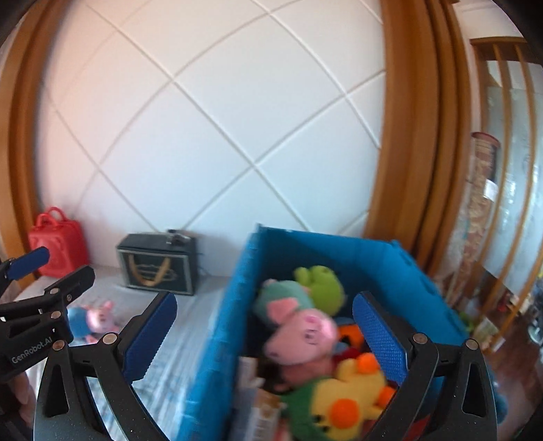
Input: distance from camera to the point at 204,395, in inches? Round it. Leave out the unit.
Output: 6
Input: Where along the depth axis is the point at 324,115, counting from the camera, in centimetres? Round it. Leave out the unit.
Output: 66
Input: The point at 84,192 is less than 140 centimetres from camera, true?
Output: yes
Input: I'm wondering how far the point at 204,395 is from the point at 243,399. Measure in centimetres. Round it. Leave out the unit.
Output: 9
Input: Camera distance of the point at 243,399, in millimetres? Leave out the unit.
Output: 203
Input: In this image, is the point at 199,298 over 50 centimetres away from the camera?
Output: yes
